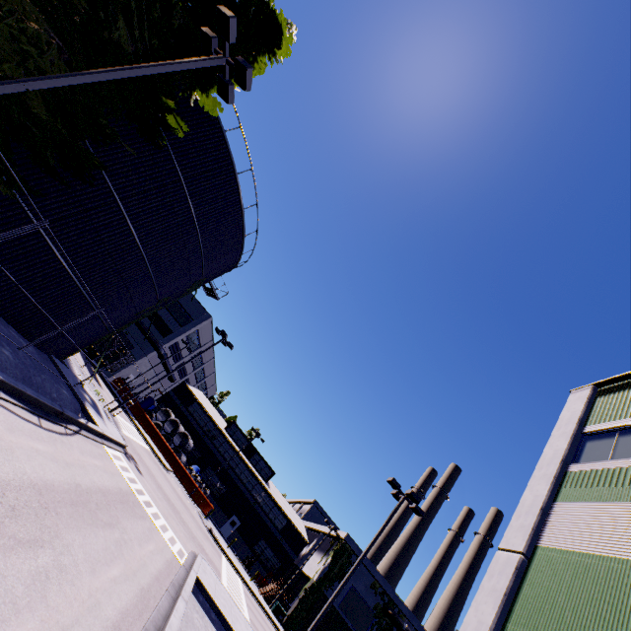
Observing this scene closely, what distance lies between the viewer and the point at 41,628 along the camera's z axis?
4.45 metres

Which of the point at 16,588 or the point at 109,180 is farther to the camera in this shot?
the point at 109,180

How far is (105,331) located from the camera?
736 inches

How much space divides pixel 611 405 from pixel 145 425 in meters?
42.6

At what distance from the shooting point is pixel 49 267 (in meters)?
13.3

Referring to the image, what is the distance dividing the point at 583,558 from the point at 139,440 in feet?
106

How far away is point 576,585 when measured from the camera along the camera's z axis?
716cm

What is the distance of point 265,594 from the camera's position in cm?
3722

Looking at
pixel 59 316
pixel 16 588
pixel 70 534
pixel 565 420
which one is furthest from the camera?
pixel 59 316

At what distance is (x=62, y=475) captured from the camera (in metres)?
8.53

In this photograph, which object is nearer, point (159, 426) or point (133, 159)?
point (133, 159)

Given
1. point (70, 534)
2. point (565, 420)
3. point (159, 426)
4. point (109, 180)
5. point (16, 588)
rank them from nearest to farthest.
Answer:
point (16, 588) → point (70, 534) → point (565, 420) → point (109, 180) → point (159, 426)

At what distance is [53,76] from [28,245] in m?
7.53

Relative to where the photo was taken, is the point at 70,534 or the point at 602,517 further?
the point at 602,517

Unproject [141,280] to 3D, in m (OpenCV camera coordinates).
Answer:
(-9.28, -1.87, 16.83)

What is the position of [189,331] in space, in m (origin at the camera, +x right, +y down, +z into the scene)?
(-17.99, 2.33, 45.16)

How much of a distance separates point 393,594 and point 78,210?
45698 mm

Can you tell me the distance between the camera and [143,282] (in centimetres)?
1705

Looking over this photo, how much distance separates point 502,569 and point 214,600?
1168 cm

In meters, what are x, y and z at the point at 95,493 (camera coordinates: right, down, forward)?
(-6.90, 5.57, 9.88)

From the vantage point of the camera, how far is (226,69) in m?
10.4

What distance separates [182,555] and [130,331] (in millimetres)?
34890

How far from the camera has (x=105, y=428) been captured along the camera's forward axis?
16.7 metres
